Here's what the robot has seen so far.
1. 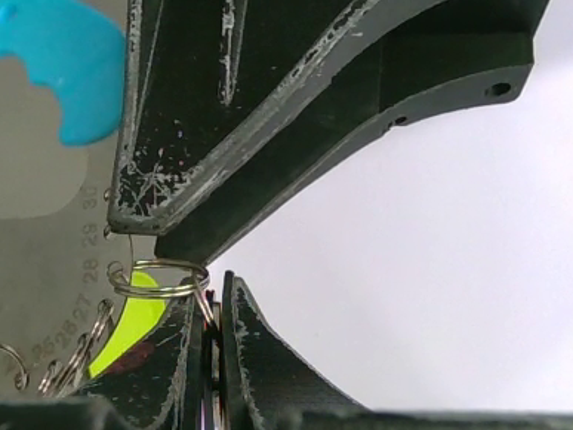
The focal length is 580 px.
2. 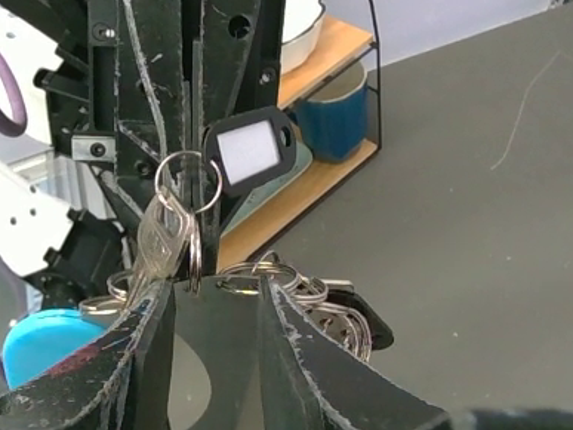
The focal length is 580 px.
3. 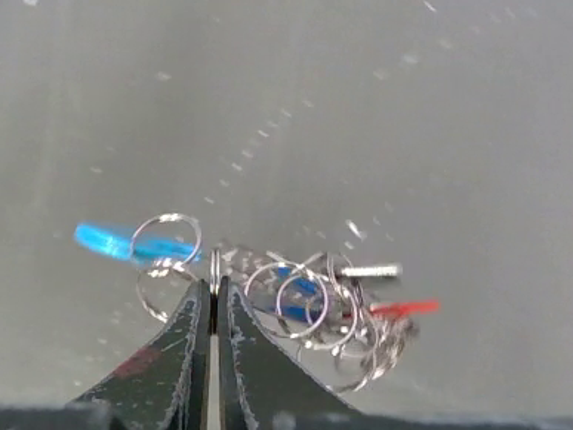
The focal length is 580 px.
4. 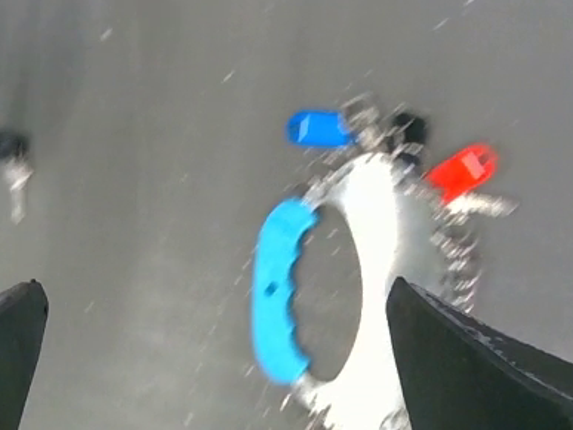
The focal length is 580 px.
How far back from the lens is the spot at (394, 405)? Close to 360 mm.
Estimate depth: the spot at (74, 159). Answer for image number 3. That's 369 mm.
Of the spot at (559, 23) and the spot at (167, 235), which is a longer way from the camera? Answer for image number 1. It's the spot at (559, 23).
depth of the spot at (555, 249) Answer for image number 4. I'd say 344 mm.
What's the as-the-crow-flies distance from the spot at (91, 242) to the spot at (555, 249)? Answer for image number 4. About 314 mm apart.
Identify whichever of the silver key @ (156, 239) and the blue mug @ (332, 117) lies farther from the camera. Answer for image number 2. The blue mug is deeper.
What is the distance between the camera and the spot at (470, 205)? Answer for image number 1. It's 779 mm away.
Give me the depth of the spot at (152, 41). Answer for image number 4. 432 mm from the camera.
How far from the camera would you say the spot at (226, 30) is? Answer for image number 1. That's 128 mm.
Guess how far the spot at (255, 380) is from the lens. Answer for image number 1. About 87 mm from the camera.
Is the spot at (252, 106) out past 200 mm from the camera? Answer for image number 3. yes
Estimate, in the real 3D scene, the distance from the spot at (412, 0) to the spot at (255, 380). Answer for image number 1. Best guess: 87 mm.
